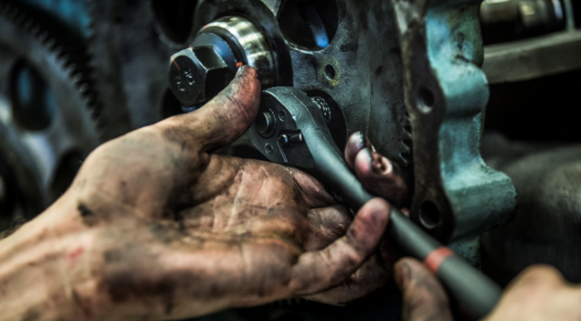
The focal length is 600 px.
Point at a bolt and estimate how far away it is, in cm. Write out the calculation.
Pixel: (197, 75)
Opposite edges: (170, 87), (225, 63)
Size in pixels = sqrt((225 - 170)**2 + (87 - 63)**2) = 60 px
Real size ~ 3.9 cm
Depth = focal length * real size / size in pixels = 600 * 3.9 / 60 = 39.0 cm
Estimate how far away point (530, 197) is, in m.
0.426
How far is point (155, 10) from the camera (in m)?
0.517
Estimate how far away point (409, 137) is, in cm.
31.8
